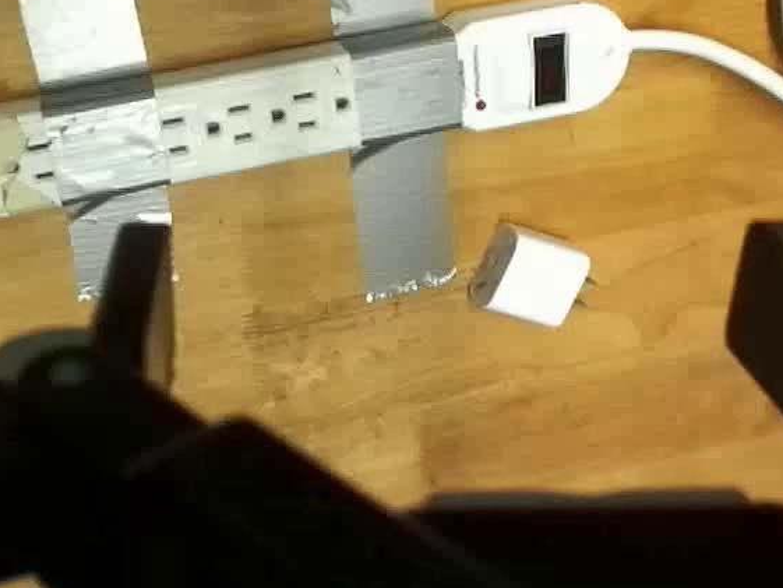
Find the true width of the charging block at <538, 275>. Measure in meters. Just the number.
0.051
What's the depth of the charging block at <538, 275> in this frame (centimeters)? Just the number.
49.8
